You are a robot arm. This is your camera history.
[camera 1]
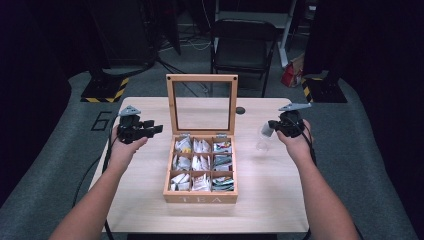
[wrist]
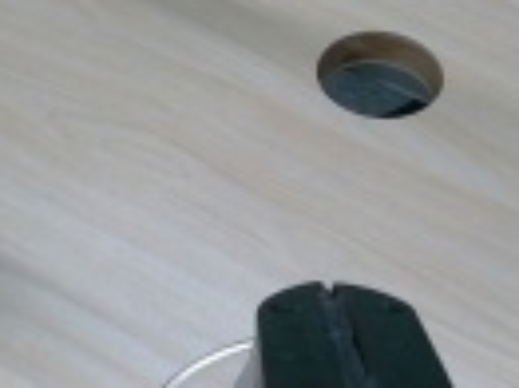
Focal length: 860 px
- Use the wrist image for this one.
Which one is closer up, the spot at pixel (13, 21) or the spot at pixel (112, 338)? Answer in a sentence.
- I'd say the spot at pixel (112, 338).
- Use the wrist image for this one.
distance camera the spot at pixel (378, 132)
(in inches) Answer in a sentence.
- It's roughly 13.0 inches from the lens.
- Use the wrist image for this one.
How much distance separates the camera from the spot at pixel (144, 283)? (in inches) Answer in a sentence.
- It's roughly 11.3 inches from the lens.
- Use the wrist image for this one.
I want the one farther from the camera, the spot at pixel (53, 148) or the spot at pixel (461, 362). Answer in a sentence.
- The spot at pixel (53, 148), it's more distant.
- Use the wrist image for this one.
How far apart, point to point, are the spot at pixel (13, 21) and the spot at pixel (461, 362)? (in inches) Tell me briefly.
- Just about 9.1 inches.
